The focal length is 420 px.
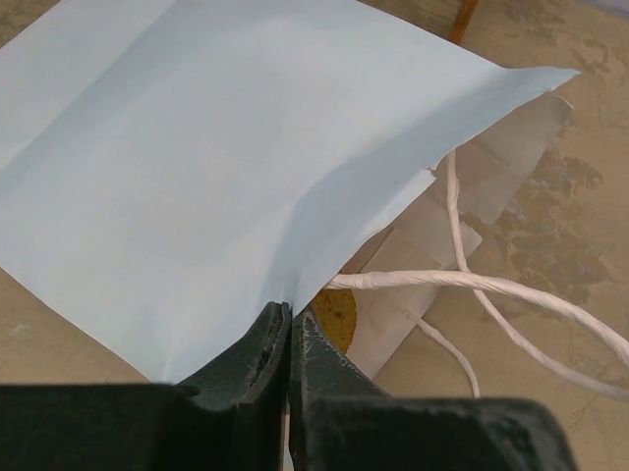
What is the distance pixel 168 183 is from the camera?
205mm

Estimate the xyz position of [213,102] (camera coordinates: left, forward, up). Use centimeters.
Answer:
(5.1, 21.6, 6.8)

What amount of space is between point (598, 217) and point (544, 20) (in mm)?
201

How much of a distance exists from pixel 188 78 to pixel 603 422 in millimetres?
365

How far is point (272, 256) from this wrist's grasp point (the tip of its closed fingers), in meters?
0.038

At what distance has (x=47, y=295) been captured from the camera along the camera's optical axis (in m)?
0.195

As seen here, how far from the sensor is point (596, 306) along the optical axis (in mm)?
330

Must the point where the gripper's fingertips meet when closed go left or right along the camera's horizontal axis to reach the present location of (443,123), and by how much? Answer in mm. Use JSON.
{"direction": "right", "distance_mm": 61}

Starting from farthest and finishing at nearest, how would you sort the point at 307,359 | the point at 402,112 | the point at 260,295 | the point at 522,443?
the point at 402,112
the point at 260,295
the point at 307,359
the point at 522,443

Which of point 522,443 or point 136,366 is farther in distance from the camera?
point 136,366

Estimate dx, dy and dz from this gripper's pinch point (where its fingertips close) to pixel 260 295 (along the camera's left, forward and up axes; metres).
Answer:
(0.014, 0.026, 0.001)

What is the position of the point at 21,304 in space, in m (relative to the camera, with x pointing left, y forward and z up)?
(0.207, 0.295, -0.049)

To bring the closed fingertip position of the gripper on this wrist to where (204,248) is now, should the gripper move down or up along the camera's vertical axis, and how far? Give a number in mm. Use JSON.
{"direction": "up", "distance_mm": 19}

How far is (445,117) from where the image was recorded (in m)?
0.181

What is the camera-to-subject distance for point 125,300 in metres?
0.192

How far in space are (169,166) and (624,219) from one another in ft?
1.193

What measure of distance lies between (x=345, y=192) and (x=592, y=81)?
13.84 inches

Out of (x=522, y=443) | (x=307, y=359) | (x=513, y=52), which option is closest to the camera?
(x=522, y=443)

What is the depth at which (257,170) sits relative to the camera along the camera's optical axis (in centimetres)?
20.1

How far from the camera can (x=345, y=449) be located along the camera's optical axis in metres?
0.030

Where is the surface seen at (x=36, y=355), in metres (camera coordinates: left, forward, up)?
(0.191, 0.287, -0.083)

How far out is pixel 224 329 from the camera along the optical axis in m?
0.176

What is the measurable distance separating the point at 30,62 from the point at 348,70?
174mm

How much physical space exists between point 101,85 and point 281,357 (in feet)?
0.662

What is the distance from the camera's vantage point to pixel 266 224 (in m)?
0.189

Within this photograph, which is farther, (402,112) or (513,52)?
(513,52)

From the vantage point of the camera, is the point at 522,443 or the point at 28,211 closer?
the point at 522,443
